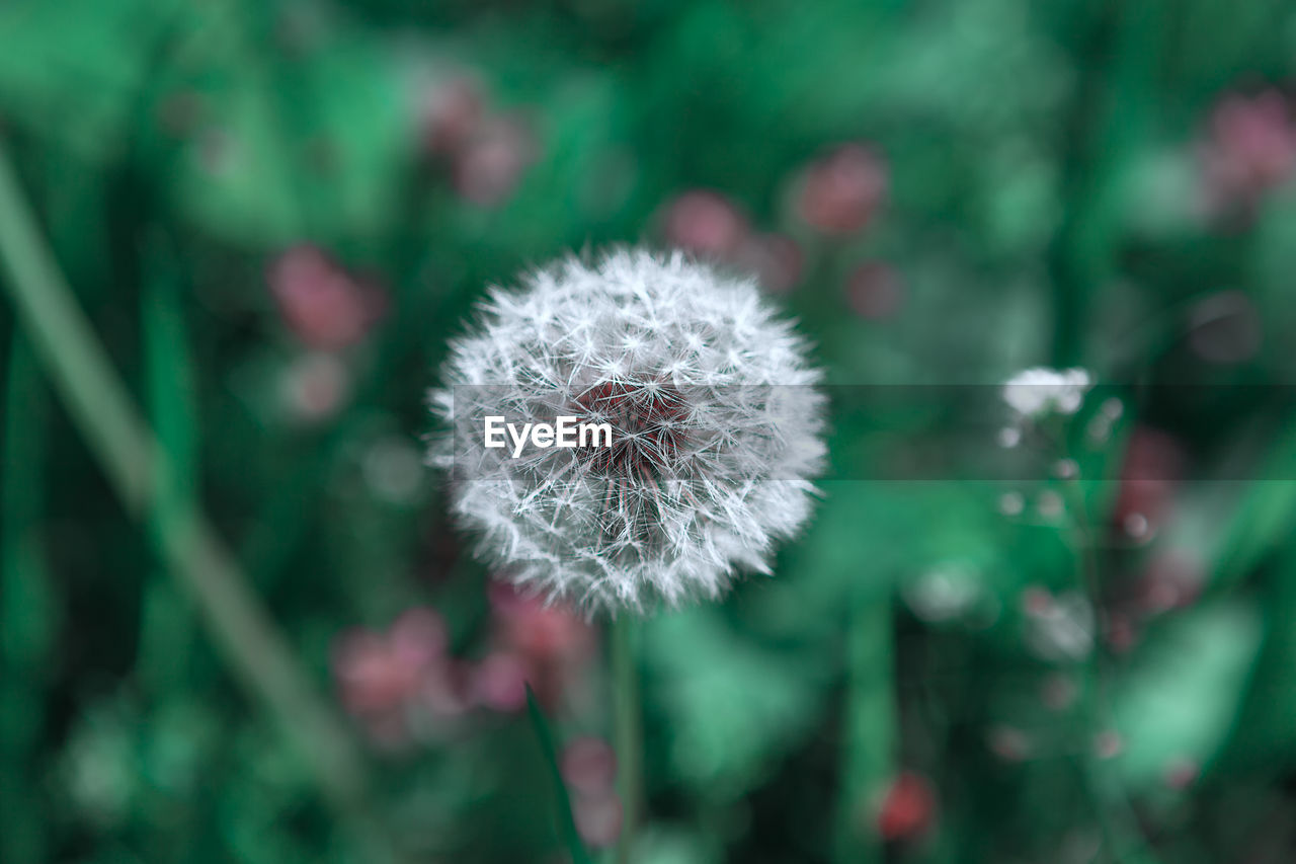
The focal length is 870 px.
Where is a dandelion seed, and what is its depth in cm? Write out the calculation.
Pixel: (661, 418)
Opposite edges: (435, 445), (820, 429)
Size in pixels = √((820 - 435)² + (445 - 429)²) = 385 px
Physical size ≈ 4.5 cm
Distance from the camera = focal length · physical size / size in pixels = 870 · 4.5 / 385 = 10.2 cm
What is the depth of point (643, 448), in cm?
10.1
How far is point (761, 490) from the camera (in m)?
0.10
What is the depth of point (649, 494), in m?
0.10
